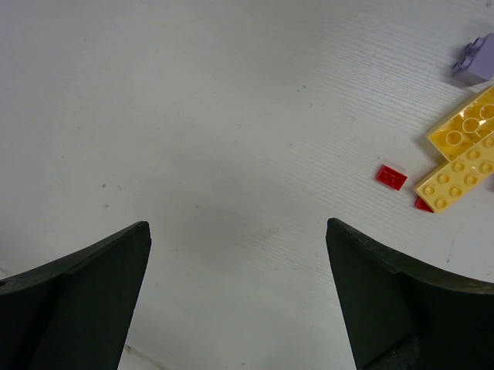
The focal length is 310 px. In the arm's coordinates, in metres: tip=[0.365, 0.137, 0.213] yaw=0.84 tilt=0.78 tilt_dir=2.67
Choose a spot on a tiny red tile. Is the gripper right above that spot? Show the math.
Tiny red tile: at (388, 176)
Where the gripper would land: (286, 183)
Gap right in the picture: about 0.100 m
Gap up in the picture: about 0.008 m
Picture right, in the arm's axes = (cos(yaw), sin(yaw)) = (cos(0.84), sin(0.84)) = (0.667, 0.745)
Picture up, in the arm's axes = (-sin(yaw), cos(yaw)) = (-0.745, 0.667)
Move = gap right * picture right + gap up * picture up = 0.100 * (0.667, 0.745) + 0.008 * (-0.745, 0.667) = (0.061, 0.080) m
Goal = tip + move = (0.365, 0.137) + (0.061, 0.080) = (0.426, 0.217) m
Distance to move = sqrt(0.061^2 + 0.080^2) = 0.101 m
Lined up (within 0.02 m)? 0.101 >= 0.02, so no
